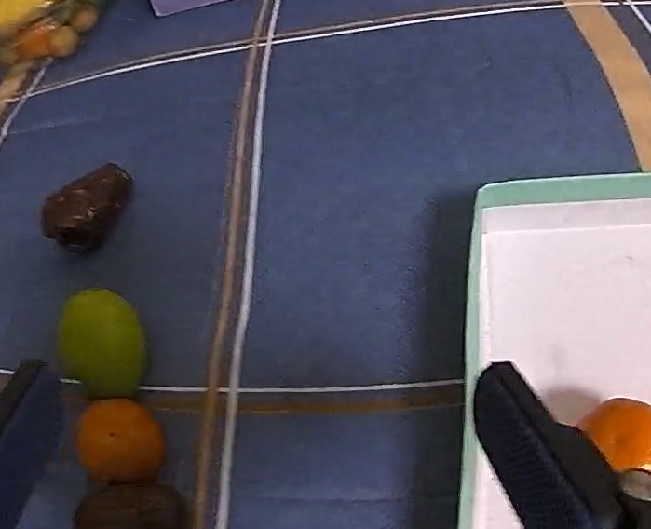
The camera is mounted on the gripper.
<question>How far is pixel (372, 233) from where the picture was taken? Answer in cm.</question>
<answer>25.2cm.</answer>
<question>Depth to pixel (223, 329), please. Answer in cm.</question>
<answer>24.4cm.</answer>
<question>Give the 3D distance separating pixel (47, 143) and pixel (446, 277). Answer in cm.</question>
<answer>26.7cm.</answer>
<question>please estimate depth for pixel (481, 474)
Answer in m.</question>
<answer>0.186m.</answer>
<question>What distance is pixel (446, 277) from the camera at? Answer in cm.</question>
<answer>23.3cm.</answer>
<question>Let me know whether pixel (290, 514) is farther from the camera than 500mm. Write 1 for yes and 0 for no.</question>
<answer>0</answer>
